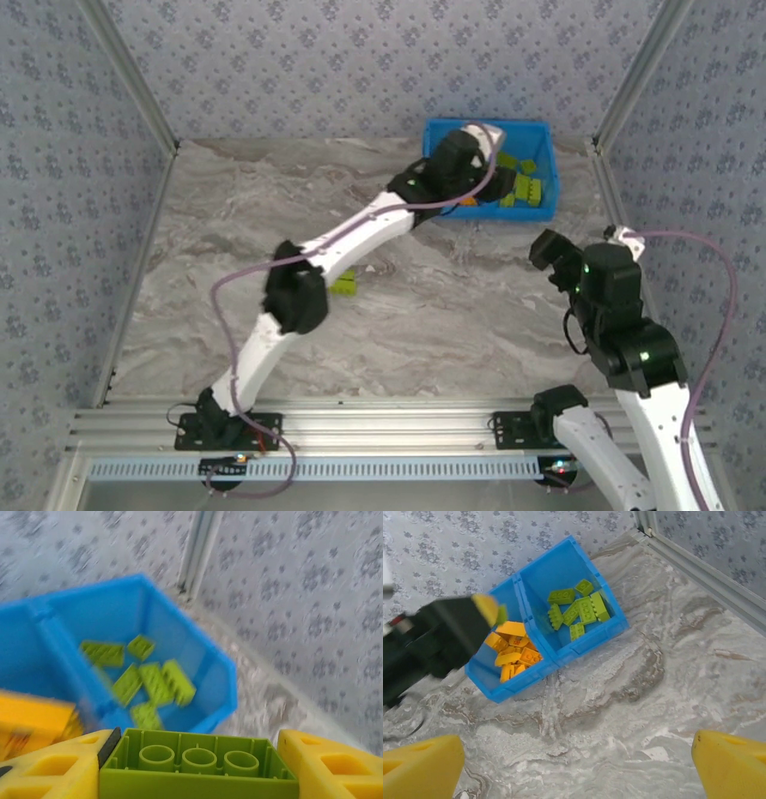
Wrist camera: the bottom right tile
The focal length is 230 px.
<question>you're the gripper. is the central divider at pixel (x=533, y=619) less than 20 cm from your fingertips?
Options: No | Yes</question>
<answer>No</answer>
